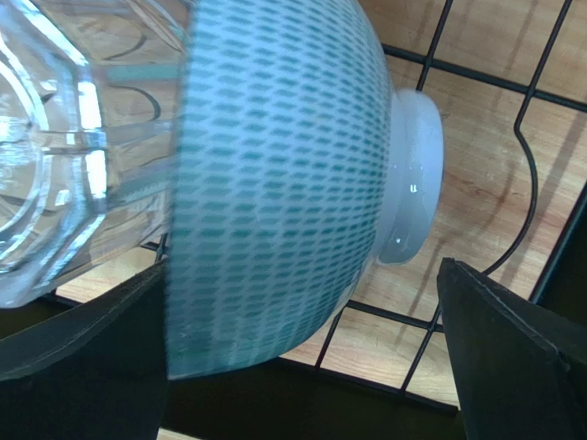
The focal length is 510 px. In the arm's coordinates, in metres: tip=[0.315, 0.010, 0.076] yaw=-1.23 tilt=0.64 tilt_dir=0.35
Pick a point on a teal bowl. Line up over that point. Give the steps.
Teal bowl: pixel (278, 133)
Going straight down, the gripper lands at: (311, 272)
Error right in the picture ≈ -0.005 m
Error up in the picture ≈ 0.044 m
Picture right, in the arm's axes = (cos(yaw), sin(yaw)) = (cos(-1.23), sin(-1.23)) = (0.334, -0.942)
Picture up, in the arm's axes = (-sin(yaw), cos(yaw)) = (0.942, 0.334)
Move = error right × picture right + error up × picture up = -0.005 × (0.334, -0.942) + 0.044 × (0.942, 0.334) = (0.040, 0.019) m
Goal = tip + move = (0.315, 0.010) + (0.040, 0.019) = (0.355, 0.029) m
Length of the move = √(0.040² + 0.019²) = 0.044 m
Lined up before moving (within 0.02 m)? 0.044 ≥ 0.02, so no
